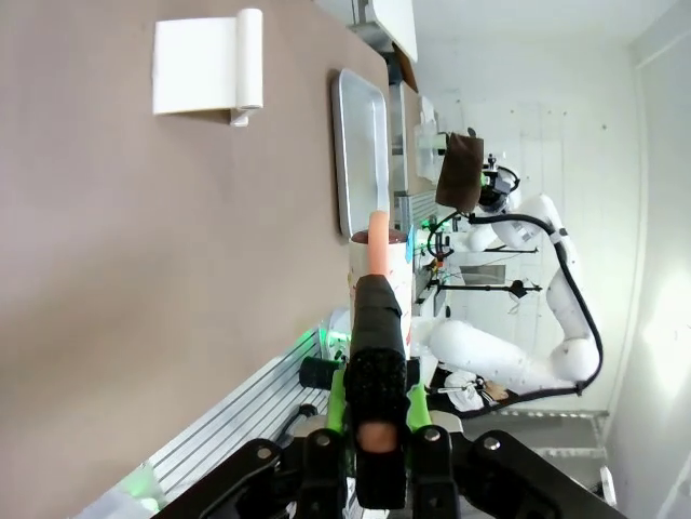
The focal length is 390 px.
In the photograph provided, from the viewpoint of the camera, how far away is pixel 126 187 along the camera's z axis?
0.317 meters

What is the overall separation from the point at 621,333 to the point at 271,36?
393.7 cm

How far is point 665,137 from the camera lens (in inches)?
87.85

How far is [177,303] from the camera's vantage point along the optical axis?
0.385 m

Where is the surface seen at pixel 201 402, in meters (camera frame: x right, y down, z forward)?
(-0.168, 0.160, 0.417)

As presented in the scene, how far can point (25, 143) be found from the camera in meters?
0.215

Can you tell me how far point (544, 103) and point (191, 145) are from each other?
349.4 centimetres

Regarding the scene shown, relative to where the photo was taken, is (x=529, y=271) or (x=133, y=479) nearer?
(x=133, y=479)

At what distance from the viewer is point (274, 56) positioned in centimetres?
52.4

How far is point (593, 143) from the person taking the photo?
2.880 metres

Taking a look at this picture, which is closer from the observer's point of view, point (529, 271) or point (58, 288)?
point (58, 288)

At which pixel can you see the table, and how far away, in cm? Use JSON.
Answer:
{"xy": [163, 281], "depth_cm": 36.6}

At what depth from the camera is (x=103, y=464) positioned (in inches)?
11.08

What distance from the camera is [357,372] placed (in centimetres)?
12.6

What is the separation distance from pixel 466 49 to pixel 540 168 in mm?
1282

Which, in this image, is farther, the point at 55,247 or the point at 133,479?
the point at 133,479

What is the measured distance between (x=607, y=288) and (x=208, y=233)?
373.7 centimetres

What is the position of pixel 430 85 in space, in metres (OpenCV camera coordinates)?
(0.791, -1.672, 3.347)
